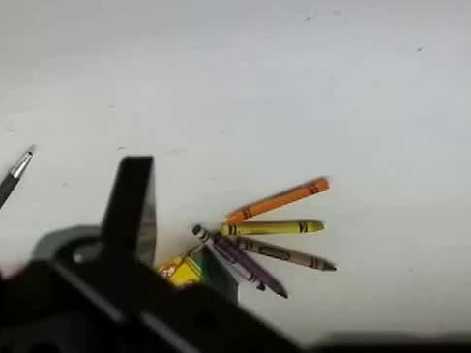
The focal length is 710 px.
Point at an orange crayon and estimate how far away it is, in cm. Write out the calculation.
Pixel: (319, 185)
Edge pixels: (226, 220), (327, 182)
Size in the image = √((327 − 226)² + (220 − 182)²) = 108 px
True size ≈ 9.1 cm
Depth = focal length × true size ÷ size in the image = 710 × 9.1 ÷ 108 = 59.8 cm
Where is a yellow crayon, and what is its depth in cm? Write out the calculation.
Pixel: (268, 225)
Edge pixels: (219, 229), (323, 225)
Size in the image = √((323 − 219)² + (229 − 225)²) = 104 px
True size ≈ 8.8 cm
Depth = focal length × true size ÷ size in the image = 710 × 8.8 ÷ 104 = 60.1 cm
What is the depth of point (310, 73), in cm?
54.9
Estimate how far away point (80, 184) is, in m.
0.594
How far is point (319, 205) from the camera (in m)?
0.597
